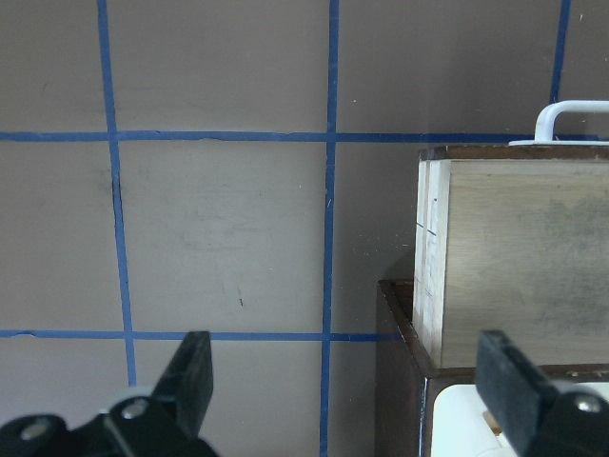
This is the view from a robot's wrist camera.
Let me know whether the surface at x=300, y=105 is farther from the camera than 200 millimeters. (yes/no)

yes

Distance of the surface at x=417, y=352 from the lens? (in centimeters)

about 34.7 centimeters

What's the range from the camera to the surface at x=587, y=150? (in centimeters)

about 31.6 centimeters

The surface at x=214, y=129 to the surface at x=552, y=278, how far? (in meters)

about 0.362 meters

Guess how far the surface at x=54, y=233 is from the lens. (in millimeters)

about 504 millimeters

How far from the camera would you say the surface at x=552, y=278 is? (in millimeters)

about 386 millimeters

